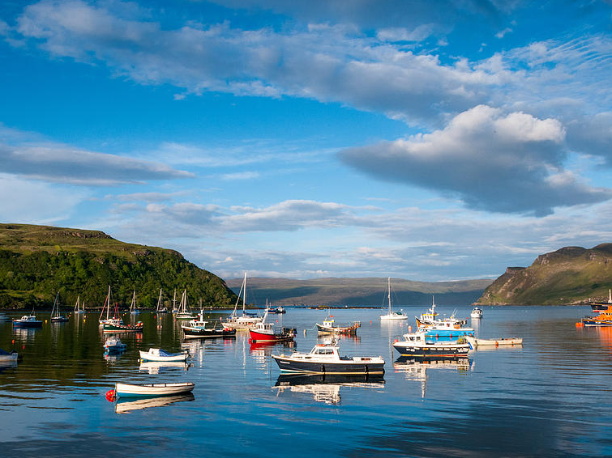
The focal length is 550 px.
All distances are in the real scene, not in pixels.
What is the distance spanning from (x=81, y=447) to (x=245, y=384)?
1035 inches

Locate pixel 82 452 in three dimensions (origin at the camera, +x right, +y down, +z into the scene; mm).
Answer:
(-13227, 13289, 32118)

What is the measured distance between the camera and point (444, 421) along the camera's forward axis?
40.3 meters

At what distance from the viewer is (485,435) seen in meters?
36.0

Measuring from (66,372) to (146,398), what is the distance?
23.1 m

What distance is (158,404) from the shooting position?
4685 centimetres

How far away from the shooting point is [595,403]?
4707cm

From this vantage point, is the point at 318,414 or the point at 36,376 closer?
the point at 318,414

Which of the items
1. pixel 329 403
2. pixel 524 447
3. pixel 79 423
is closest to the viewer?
pixel 524 447

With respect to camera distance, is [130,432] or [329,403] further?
[329,403]

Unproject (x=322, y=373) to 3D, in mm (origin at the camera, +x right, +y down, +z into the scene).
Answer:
(1853, 16594, 62130)

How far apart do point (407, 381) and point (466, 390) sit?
7492 millimetres

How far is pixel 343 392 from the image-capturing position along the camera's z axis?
53.7 m

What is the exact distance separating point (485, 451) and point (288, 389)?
26387 mm

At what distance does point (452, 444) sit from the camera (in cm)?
3363

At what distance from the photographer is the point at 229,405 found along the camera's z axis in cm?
4636

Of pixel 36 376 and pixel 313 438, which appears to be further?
pixel 36 376

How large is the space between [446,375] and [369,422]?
29360 mm

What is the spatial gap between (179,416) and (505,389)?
33.1m

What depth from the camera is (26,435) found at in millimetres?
35736

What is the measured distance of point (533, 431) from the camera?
3716cm

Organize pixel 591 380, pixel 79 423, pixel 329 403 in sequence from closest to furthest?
pixel 79 423, pixel 329 403, pixel 591 380

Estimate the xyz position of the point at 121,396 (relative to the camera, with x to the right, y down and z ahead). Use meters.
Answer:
(-16.33, 14.92, 48.04)
